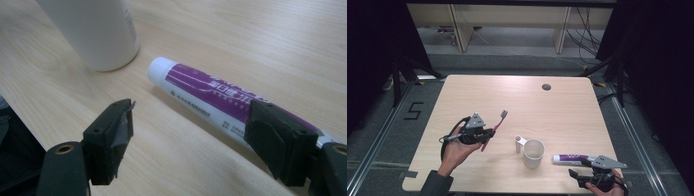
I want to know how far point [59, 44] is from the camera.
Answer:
around 25.3 centimetres
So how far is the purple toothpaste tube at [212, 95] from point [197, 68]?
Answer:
around 6.4 centimetres
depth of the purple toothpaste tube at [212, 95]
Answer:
around 13.5 centimetres
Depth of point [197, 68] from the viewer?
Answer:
around 19.1 centimetres
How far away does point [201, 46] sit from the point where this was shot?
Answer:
around 21.0 centimetres
